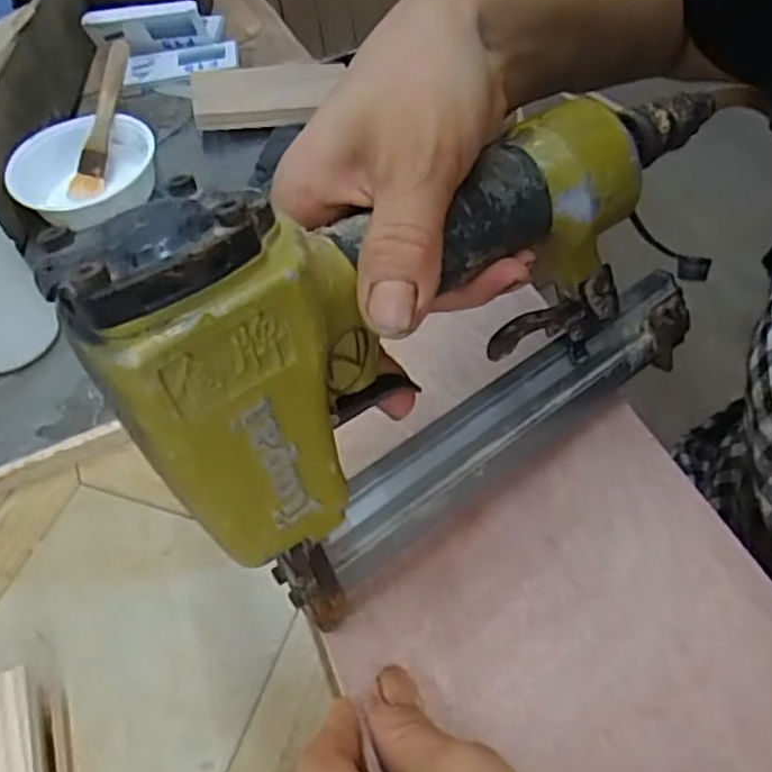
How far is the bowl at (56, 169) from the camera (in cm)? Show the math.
Edge pixels: (3, 173), (155, 173)
Actual size ≈ 12.7 cm
Size in the image = 155 − 3 = 152 px
Focal length ≈ 710 px
Depth = focal length × actual size ÷ size in the image = 710 × 12.7 ÷ 152 = 59.3 cm
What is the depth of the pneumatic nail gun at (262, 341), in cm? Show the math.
Edge pixels: (183, 506), (710, 96)
Actual size ≈ 23.7 cm
Size in the image = √((710 − 183)² + (506 − 96)²) = 668 px
Depth = focal length × actual size ÷ size in the image = 710 × 23.7 ÷ 668 = 25.2 cm
